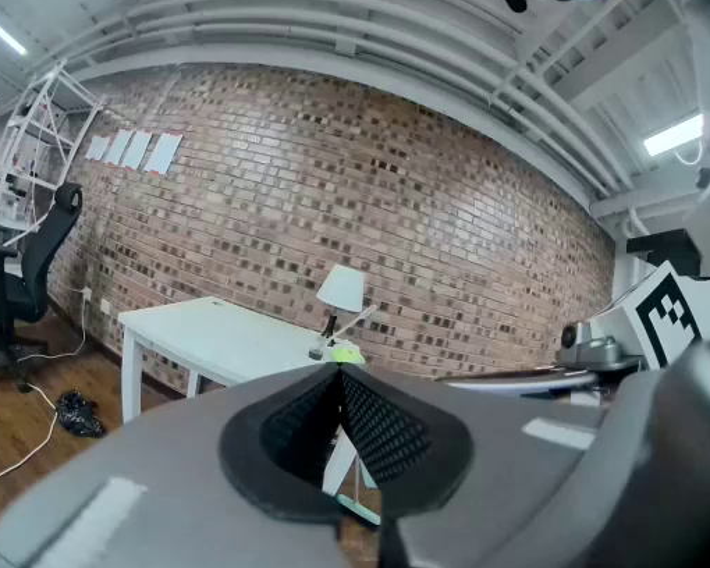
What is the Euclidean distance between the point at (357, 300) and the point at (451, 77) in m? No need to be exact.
1.72 meters
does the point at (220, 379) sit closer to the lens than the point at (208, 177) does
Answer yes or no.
Yes
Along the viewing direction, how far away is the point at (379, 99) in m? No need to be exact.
1.10 meters
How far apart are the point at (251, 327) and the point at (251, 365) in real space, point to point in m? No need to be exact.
0.31 meters
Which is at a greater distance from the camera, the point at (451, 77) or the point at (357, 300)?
The point at (451, 77)
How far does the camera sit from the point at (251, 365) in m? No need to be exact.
0.53 meters
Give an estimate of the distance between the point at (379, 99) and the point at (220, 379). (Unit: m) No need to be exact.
1.70 meters
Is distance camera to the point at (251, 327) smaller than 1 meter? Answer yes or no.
Yes
